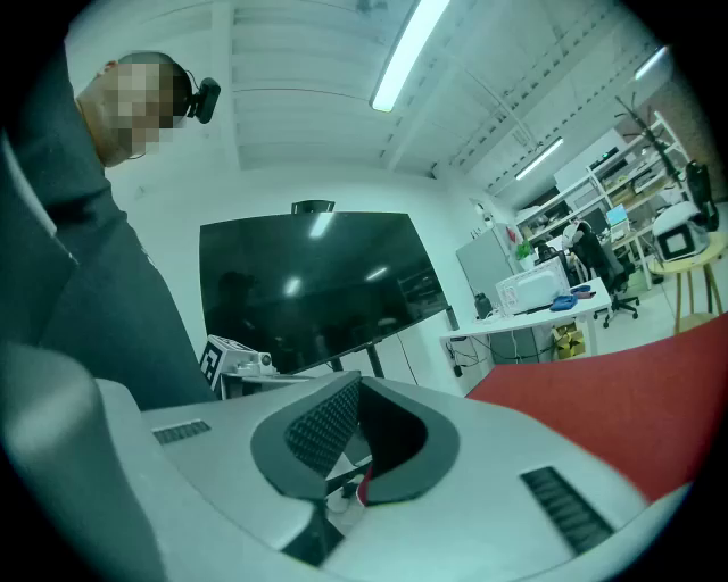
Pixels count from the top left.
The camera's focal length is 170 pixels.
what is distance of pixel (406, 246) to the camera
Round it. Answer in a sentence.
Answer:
The distance between the camera and pixel (406, 246) comes out to 1.0 meters.
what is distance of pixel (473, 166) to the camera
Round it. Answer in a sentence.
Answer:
The distance between the camera and pixel (473, 166) comes out to 2.1 meters.
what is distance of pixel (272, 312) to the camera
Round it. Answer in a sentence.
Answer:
The distance between the camera and pixel (272, 312) comes out to 0.6 meters.
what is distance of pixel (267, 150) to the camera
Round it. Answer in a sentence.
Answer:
The distance between the camera and pixel (267, 150) comes out to 1.3 meters.
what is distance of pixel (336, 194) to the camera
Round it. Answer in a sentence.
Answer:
The distance between the camera and pixel (336, 194) comes out to 1.5 meters.
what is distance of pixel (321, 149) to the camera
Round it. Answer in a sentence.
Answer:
The distance between the camera and pixel (321, 149) comes out to 1.5 meters.
